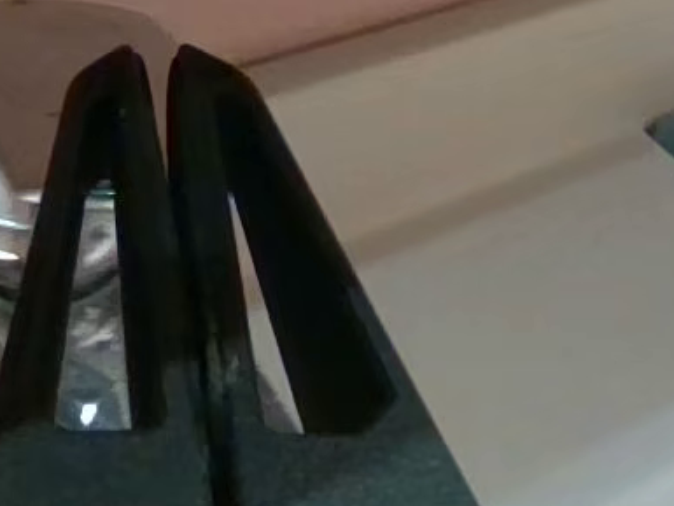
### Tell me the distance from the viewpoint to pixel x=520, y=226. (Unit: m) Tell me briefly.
Approximately 0.427m.

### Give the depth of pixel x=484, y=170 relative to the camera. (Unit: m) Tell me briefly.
Roughly 0.429m.

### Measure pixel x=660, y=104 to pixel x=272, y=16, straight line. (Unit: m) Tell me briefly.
Looks like 0.216m.

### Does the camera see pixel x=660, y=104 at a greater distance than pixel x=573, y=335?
yes

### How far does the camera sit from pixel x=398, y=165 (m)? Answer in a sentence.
The camera is 0.392m from pixel x=398, y=165.

